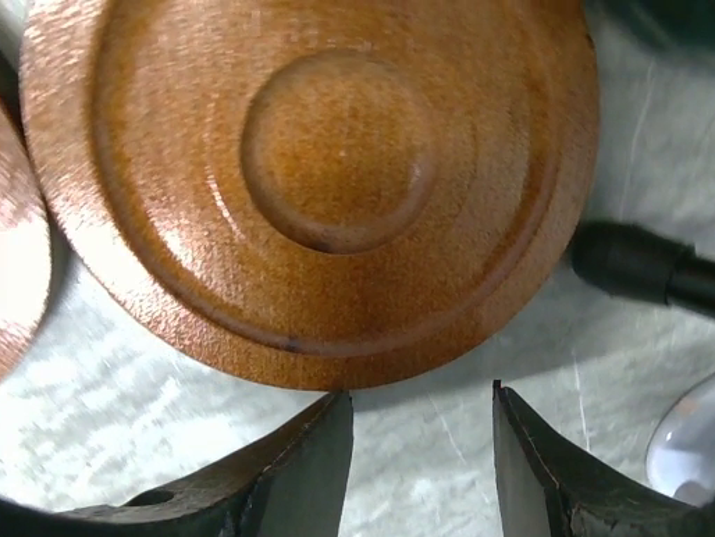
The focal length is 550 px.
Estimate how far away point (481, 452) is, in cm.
17.4
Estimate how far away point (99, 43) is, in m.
0.092
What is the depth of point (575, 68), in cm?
11.2
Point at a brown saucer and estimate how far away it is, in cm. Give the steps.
Pixel: (323, 194)
Endpoints: (46, 194), (584, 194)
Size in the image = 584 - 46 = 538 px
Real size ≈ 10.8 cm
Distance = focal length * real size / size in the image = 550 * 10.8 / 538 = 11.0 cm
